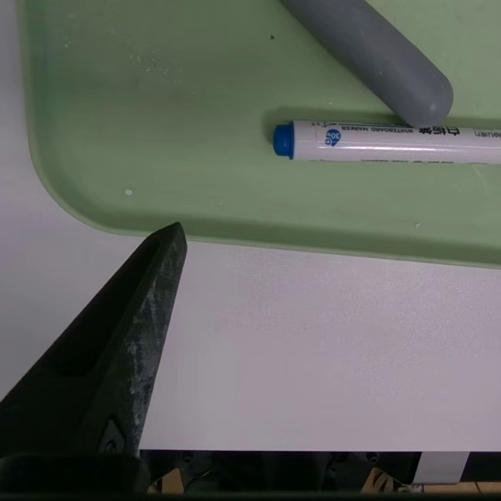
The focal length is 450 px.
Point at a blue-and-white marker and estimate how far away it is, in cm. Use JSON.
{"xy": [400, 142], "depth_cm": 18.8}
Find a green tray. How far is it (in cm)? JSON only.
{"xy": [150, 105], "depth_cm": 18.2}
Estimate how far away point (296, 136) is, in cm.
18.1
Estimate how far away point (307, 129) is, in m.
0.182
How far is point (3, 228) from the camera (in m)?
0.196
